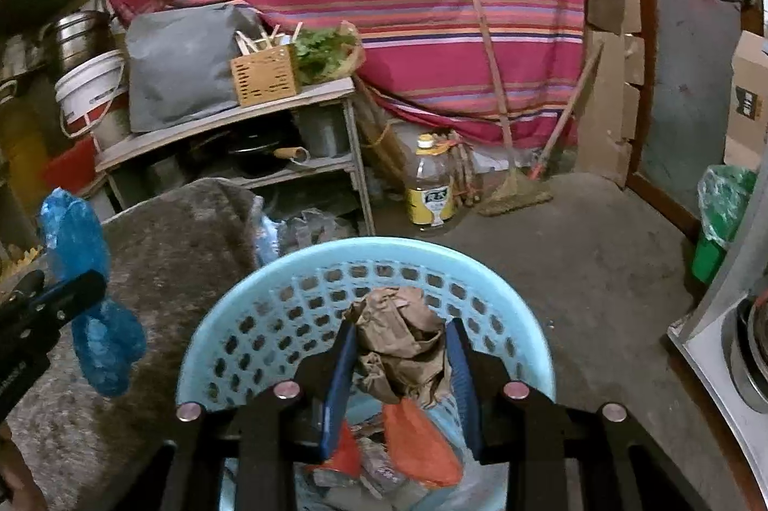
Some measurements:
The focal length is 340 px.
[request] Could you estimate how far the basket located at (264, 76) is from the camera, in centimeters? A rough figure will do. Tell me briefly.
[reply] The depth of the basket located at (264, 76) is 68 centimeters.
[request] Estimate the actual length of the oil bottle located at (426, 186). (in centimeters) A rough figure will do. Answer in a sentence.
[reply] At full length, the oil bottle located at (426, 186) measures close to 32 centimeters.
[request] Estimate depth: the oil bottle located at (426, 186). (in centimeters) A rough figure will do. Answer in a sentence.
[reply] From where the picture was taken, the oil bottle located at (426, 186) is about 107 centimeters away.
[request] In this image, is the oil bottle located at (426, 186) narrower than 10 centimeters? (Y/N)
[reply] N.
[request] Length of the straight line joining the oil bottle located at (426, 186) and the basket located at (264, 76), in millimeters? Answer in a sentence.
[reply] A string stretched from the oil bottle located at (426, 186) to the basket located at (264, 76) would measure 603 millimeters.
